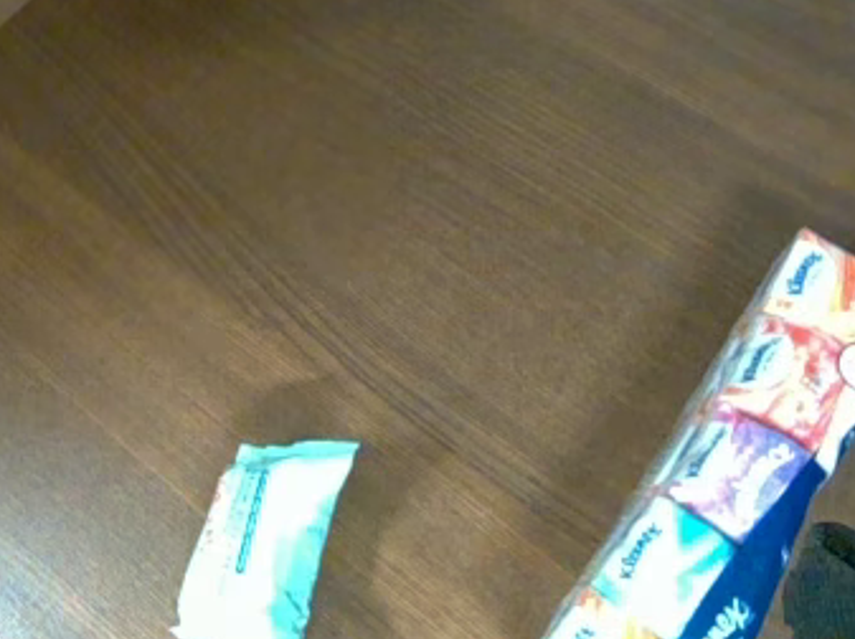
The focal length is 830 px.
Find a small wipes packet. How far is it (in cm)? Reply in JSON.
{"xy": [254, 559], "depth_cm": 38.7}
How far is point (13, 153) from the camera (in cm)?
54.6
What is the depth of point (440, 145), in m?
0.52
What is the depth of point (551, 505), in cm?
43.0
